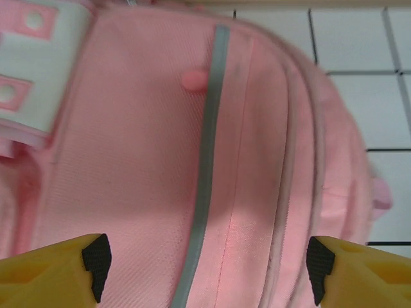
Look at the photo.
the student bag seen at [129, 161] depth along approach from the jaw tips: 7.2cm.
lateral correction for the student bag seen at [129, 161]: Left by 4.9cm.
